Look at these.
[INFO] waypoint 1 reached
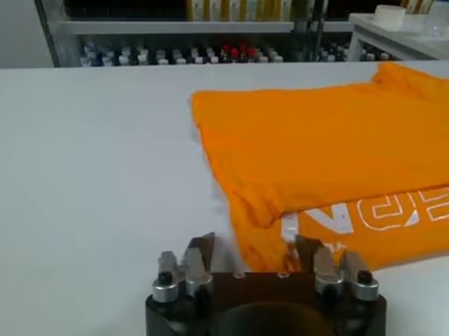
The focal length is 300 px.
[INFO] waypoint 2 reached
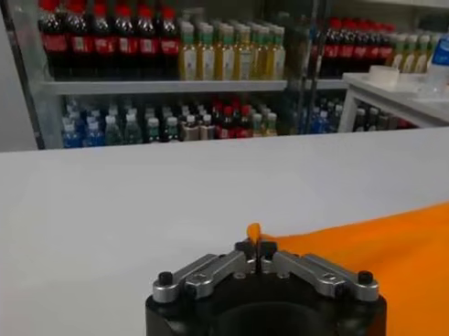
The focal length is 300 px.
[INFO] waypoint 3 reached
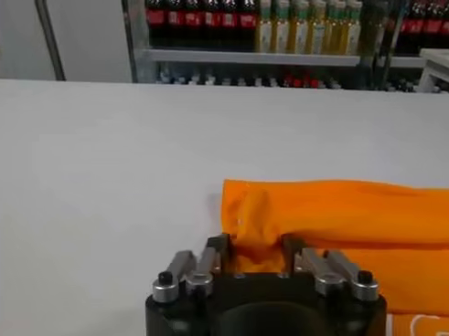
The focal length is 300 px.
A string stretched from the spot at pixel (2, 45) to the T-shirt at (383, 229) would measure 218.6 cm.
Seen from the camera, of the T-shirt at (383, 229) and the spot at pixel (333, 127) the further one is the spot at pixel (333, 127).
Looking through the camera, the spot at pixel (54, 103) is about 50.1 cm away.
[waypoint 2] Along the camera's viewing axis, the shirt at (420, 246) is 27.4 cm out.
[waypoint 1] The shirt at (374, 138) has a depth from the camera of 37.2 cm.
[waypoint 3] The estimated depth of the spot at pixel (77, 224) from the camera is 26.0 cm.
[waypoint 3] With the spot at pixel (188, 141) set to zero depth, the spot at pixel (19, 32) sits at 132.7 cm.
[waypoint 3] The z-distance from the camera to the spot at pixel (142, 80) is 125.5 cm.
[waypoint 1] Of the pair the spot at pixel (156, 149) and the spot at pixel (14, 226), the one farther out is the spot at pixel (156, 149).
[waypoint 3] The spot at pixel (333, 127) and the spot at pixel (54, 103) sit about 44.4 cm from each other.
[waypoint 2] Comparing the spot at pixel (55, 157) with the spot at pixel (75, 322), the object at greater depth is the spot at pixel (55, 157).
